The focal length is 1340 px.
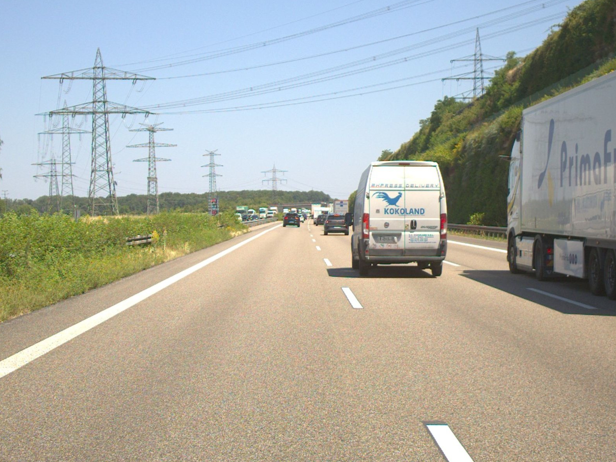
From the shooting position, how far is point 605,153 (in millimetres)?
24732

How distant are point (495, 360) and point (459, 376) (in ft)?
4.75

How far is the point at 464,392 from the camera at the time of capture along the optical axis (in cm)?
1154

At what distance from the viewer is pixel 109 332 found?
1692 cm

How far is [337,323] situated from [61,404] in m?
8.36

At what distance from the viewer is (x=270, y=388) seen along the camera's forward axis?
11568mm

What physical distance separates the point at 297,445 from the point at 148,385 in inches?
124

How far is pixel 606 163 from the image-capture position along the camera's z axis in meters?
24.7

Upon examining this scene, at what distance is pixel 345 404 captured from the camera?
10.6 meters

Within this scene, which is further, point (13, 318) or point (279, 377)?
point (13, 318)

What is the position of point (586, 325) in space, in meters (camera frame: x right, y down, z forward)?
(3.78, 1.28, 18.16)

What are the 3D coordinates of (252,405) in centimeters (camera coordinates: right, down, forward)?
(-44, 137, 1052)

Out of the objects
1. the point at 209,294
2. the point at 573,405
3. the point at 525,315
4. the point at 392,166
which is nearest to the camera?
the point at 573,405

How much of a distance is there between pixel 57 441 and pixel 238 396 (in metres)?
2.52

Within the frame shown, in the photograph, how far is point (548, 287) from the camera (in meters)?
27.0

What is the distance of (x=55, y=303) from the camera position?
21.4 metres

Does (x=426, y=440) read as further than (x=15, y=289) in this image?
No

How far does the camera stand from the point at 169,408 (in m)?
10.4

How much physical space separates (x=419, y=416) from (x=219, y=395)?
192 cm

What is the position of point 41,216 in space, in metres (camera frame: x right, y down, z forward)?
(-5.89, -0.32, 29.49)

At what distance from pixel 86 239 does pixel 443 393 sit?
69.7 ft

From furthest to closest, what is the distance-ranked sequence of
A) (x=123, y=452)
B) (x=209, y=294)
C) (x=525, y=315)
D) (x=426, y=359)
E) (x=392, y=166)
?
(x=392, y=166), (x=209, y=294), (x=525, y=315), (x=426, y=359), (x=123, y=452)

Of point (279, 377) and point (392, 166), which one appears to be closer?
point (279, 377)
